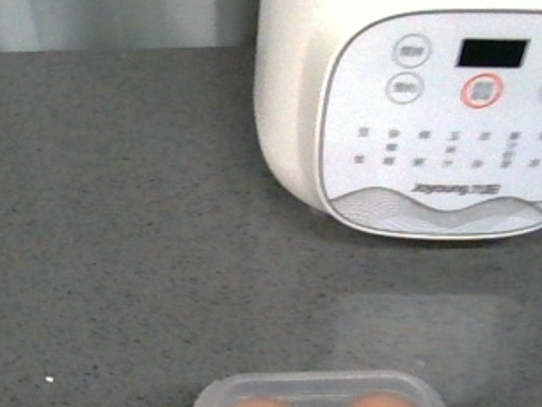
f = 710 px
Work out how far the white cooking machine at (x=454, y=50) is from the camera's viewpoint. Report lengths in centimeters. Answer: 34.4
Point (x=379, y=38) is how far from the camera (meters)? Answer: 0.341
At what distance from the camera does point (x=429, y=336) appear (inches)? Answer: 15.0
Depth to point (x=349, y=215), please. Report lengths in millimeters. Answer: 401
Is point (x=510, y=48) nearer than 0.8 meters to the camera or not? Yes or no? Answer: Yes.
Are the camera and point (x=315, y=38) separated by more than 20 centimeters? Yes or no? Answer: Yes.
